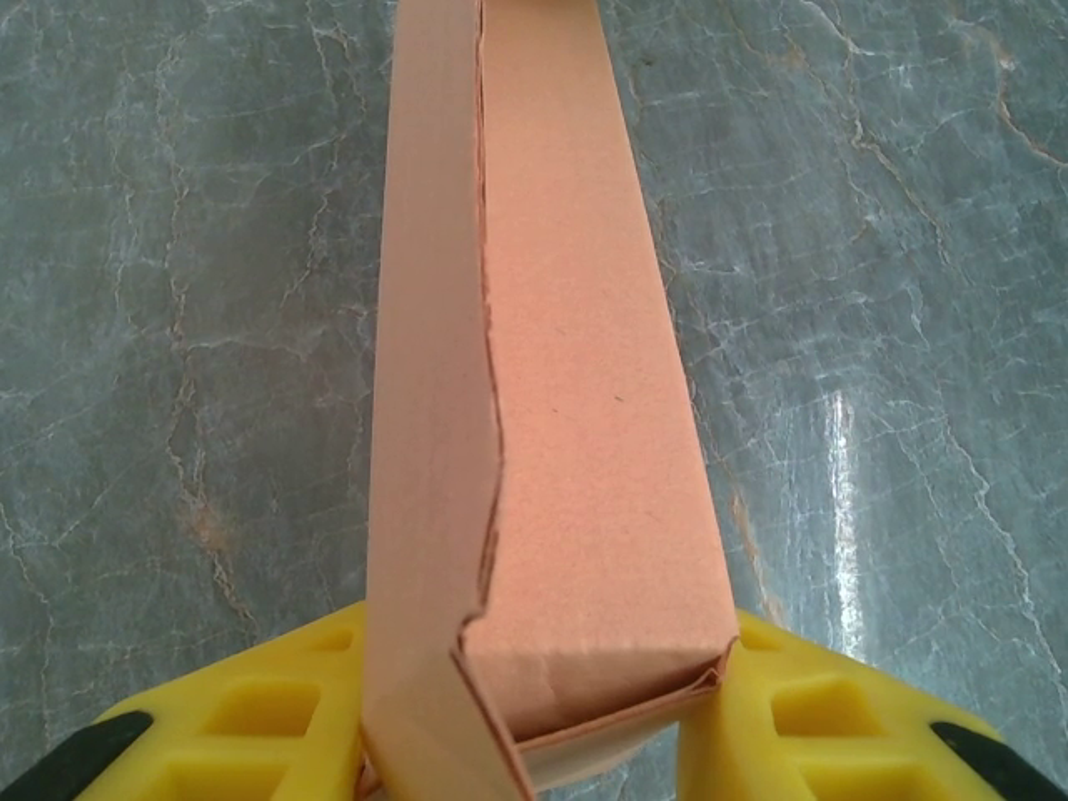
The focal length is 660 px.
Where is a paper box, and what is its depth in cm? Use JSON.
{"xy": [551, 613], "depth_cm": 6.7}
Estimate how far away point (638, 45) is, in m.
0.268
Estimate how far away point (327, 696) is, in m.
0.069
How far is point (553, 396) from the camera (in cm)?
8.4
